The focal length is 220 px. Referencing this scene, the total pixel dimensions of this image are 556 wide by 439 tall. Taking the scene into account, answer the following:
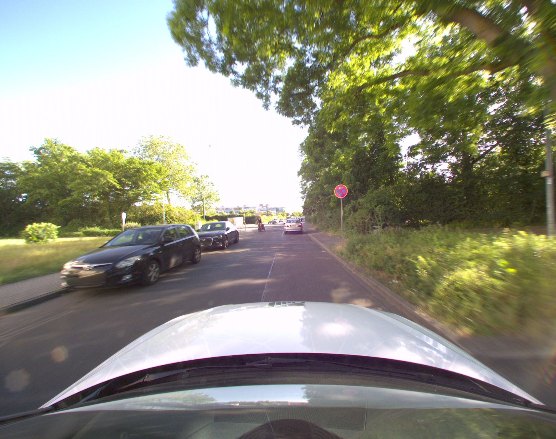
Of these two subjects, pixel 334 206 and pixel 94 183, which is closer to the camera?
pixel 334 206

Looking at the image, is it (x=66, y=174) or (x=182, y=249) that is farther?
(x=66, y=174)

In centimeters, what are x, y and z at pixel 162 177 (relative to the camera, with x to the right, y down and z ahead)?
(-1776, -641, 3509)

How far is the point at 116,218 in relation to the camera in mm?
29223

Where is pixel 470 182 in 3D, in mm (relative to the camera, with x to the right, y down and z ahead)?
(12461, -2341, 14107)

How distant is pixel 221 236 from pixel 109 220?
25887mm

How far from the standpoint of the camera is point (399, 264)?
491cm

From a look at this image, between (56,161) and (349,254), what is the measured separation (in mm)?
40167

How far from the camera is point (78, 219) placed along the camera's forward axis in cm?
3051

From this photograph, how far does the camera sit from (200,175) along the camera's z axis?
47.5 metres

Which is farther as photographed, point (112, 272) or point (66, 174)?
point (66, 174)

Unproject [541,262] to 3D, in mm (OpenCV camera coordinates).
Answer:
(3986, 636, 3291)

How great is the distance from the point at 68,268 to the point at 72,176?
31093 mm

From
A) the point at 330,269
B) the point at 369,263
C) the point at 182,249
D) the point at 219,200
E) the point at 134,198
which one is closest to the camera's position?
the point at 369,263

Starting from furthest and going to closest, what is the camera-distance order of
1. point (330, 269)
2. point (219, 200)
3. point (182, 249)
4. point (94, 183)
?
point (219, 200) > point (94, 183) > point (182, 249) > point (330, 269)

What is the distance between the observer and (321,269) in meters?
6.49

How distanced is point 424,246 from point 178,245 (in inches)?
268

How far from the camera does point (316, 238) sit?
15601 mm

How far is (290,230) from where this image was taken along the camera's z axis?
19.9 meters

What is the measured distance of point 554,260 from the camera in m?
3.36

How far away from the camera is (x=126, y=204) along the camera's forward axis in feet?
97.3

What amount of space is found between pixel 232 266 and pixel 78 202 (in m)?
41.3

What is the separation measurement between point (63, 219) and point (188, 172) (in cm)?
1712
